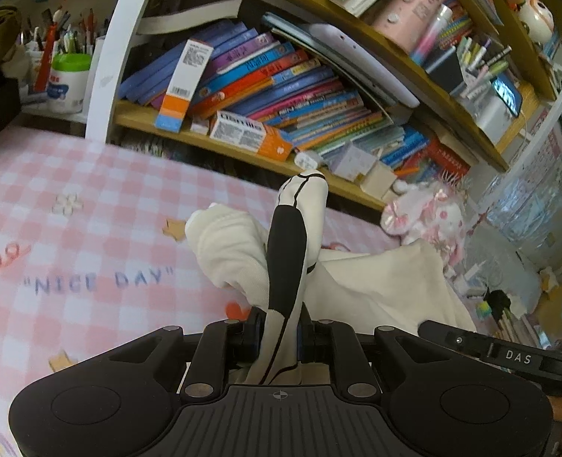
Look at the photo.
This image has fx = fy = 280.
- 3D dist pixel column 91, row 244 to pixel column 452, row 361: 293 millimeters
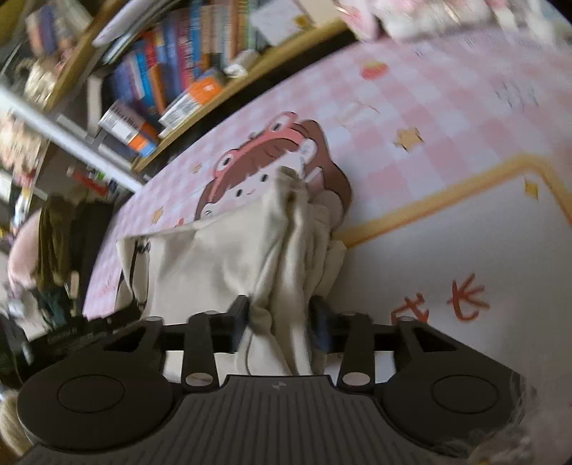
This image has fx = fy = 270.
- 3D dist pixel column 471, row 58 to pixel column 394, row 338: 305 millimeters
